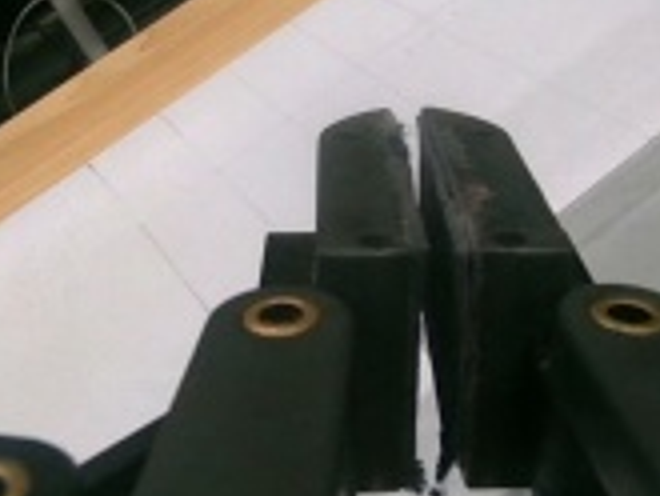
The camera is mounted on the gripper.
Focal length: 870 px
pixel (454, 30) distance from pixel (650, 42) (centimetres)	6.7
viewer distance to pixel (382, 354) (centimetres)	8.8
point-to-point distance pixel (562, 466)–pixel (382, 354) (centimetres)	2.1
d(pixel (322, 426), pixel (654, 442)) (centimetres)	2.4
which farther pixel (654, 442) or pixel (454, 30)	pixel (454, 30)
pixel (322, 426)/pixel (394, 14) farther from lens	pixel (394, 14)
